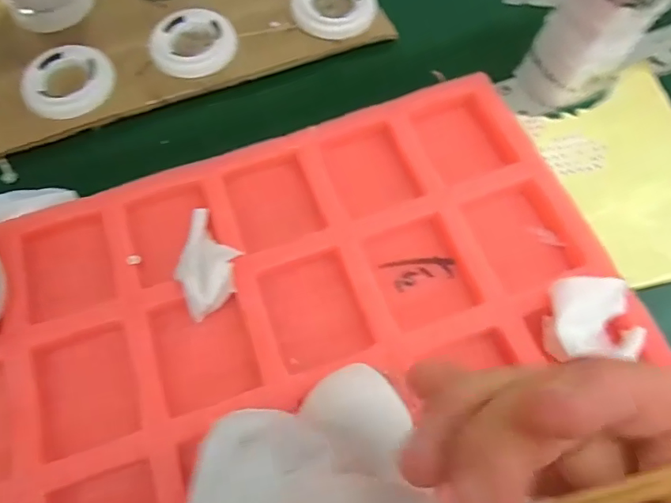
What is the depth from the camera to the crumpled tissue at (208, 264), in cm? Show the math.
Edges: (204, 208), (196, 321)
Real size parallel to the image plane ≈ 7.1 cm
Size in the image = √((204 - 196)² + (321 - 208)²) = 113 px
Focal length ≈ 500 px
Depth = focal length · real size / size in the image = 500 · 7.1 / 113 = 31.4 cm
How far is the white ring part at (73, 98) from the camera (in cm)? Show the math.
Edges: (20, 83), (116, 83)
Real size parallel to the image plane ≈ 7.7 cm
Size in the image = 116 - 20 = 96 px
Depth = focal length · real size / size in the image = 500 · 7.7 / 96 = 40.1 cm
